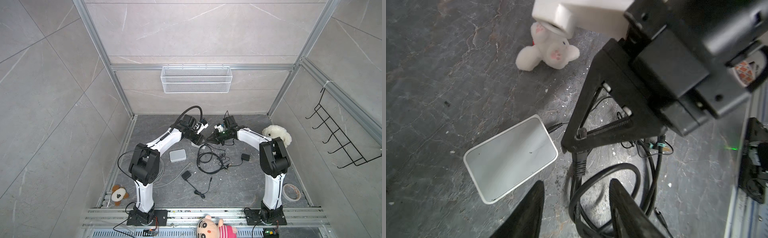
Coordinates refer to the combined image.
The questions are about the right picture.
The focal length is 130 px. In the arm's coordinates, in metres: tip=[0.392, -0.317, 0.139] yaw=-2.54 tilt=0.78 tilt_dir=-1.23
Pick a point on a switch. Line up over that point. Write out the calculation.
Switch: pixel (509, 157)
Where the gripper would land: (555, 170)
Error right in the image ≈ -0.064 m
Error up in the image ≈ 0.021 m
Image right, in the arm's axes = (cos(yaw), sin(yaw)) = (cos(-2.54), sin(-2.54)) = (-0.824, -0.566)
Image up, in the arm's axes = (-sin(yaw), cos(yaw)) = (0.566, -0.824)
Move = error right * image right + error up * image up = -0.064 * (-0.824, -0.566) + 0.021 * (0.566, -0.824) = (0.065, 0.019) m
New position = tip + move = (0.392, -0.317) + (0.065, 0.019) = (0.457, -0.298) m
Length of the move = sqrt(0.065^2 + 0.019^2) = 0.068 m
Already lined up (within 0.02 m)? 0.068 >= 0.02, so no
